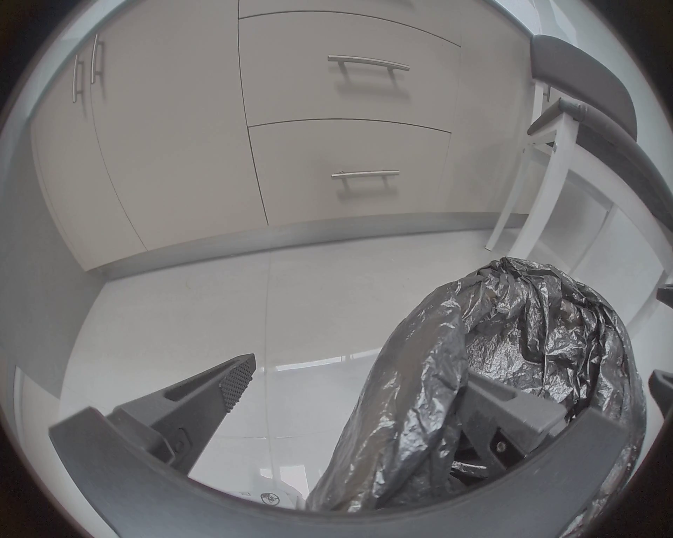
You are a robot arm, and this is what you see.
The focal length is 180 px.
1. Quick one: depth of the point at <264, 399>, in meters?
0.25
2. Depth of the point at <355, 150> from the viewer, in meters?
0.34
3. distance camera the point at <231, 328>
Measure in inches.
13
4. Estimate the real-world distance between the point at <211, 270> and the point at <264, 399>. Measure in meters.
0.39
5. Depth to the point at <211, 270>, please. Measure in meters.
0.47
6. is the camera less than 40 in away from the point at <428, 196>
yes
